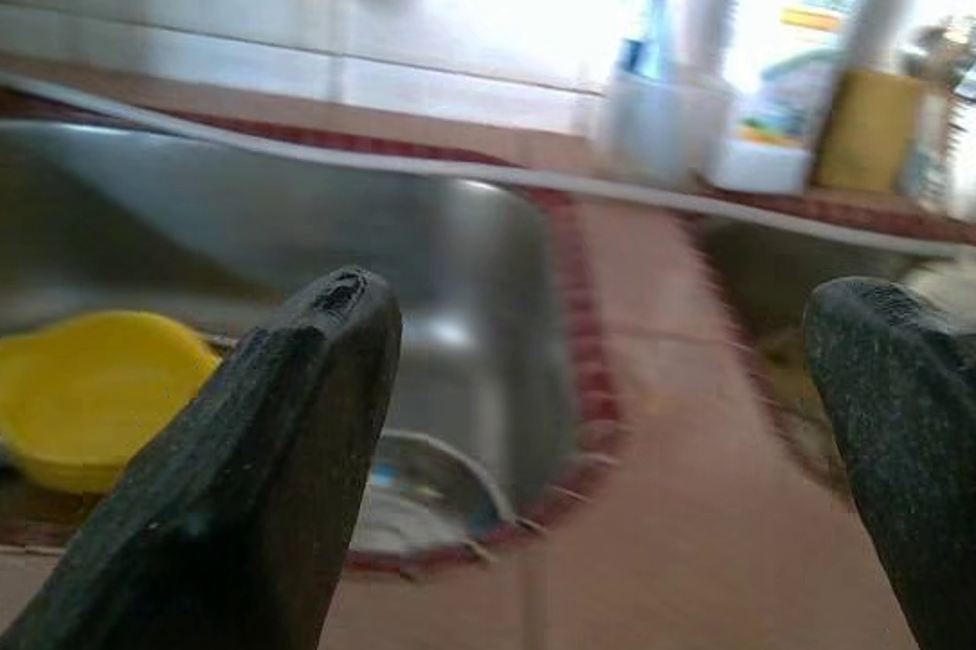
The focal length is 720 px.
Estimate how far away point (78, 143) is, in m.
0.467
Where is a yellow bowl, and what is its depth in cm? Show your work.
Position in the image: (81, 389)
Edges: (11, 453), (134, 312)
Span in the image = √((134 − 11)² + (453 − 312)²) = 187 px
Actual span ≈ 9.7 cm
Depth = focal length × actual span / span in the image = 720 × 9.7 / 187 = 37.3 cm
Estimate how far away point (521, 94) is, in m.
0.558
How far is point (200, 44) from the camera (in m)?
0.527
